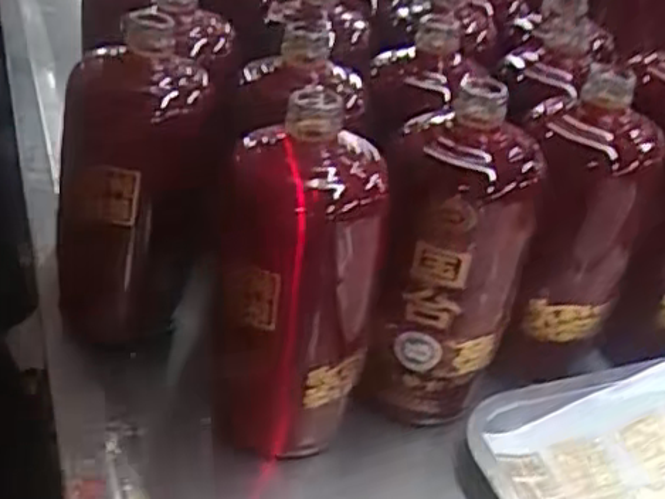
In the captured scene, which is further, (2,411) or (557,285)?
(2,411)

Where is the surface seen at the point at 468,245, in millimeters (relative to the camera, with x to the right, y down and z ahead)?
(67, -2, 427)

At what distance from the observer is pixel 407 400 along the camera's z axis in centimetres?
48.5

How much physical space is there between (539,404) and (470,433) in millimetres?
54

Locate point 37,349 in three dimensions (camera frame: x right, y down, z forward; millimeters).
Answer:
(-306, 104, 883)

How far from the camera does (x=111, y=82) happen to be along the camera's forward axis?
45.5 cm

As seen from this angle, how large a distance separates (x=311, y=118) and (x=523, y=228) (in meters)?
0.130

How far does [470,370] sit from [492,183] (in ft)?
0.358

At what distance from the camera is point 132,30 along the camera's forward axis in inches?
19.39

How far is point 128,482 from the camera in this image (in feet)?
1.427

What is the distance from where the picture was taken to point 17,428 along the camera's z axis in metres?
0.904

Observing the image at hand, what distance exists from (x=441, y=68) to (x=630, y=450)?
0.812 ft

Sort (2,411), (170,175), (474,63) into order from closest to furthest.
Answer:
(474,63)
(170,175)
(2,411)

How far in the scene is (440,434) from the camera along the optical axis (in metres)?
0.487

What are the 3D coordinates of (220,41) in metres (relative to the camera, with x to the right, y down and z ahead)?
(-0.072, -0.134, 0.553)

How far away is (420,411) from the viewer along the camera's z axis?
491 mm

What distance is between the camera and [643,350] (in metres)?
0.545

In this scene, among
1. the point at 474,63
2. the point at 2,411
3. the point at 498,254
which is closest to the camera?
the point at 498,254

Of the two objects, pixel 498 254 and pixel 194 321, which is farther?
pixel 194 321

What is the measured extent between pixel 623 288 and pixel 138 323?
30.0 cm

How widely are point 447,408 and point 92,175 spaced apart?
23.6cm

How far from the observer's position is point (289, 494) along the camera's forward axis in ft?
1.467

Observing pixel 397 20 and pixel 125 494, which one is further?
pixel 397 20
